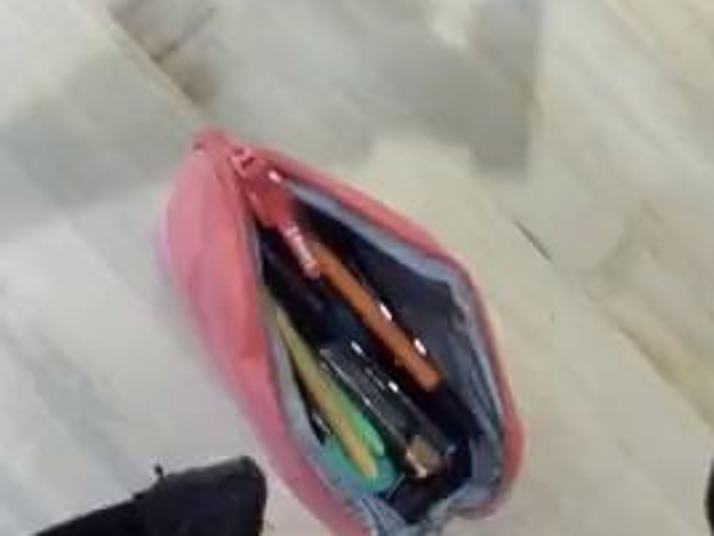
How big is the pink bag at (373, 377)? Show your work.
True size ~ 19.6 cm
Endpoints: (248, 147), (449, 517)
Size in pixels = sqrt((449 - 248)**2 + (517 - 147)**2) = 421 px
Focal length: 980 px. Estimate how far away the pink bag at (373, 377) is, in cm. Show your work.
Distance from the camera = focal length * true size / size in pixels = 980 * 19.6 / 421 = 45.6 cm
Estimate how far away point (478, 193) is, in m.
0.55
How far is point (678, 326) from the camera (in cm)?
54.8
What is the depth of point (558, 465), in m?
0.52
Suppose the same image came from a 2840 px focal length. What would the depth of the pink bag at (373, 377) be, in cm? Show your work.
Distance from the camera = focal length * true size / size in pixels = 2840 * 19.6 / 421 = 132.2 cm
